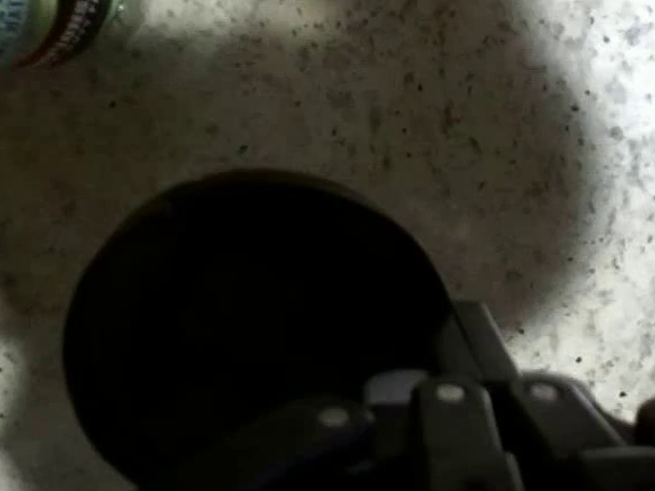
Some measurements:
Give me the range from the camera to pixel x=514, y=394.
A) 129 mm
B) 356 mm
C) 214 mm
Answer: A
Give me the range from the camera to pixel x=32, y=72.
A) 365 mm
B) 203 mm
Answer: A
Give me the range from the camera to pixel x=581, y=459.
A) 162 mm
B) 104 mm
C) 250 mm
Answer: B
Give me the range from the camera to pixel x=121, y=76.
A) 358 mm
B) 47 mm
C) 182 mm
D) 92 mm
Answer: A
